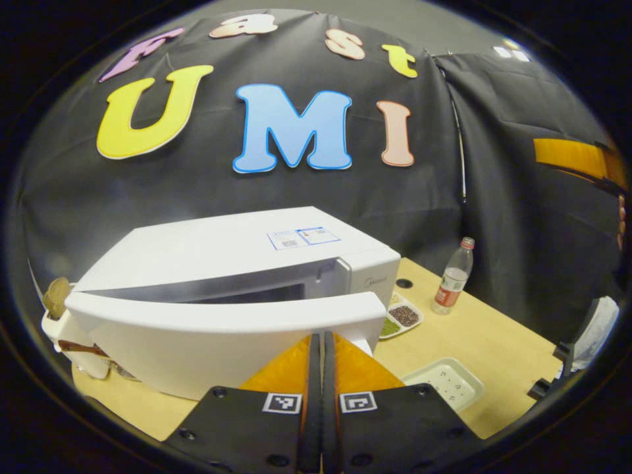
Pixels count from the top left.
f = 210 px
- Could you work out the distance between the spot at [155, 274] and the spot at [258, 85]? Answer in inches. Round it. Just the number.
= 23
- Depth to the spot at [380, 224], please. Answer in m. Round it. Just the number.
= 0.72
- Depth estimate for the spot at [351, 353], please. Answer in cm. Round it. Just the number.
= 11
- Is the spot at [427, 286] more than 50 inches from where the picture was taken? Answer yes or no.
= no
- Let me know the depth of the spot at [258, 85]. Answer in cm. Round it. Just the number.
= 43
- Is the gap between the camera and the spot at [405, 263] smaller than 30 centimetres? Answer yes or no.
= no
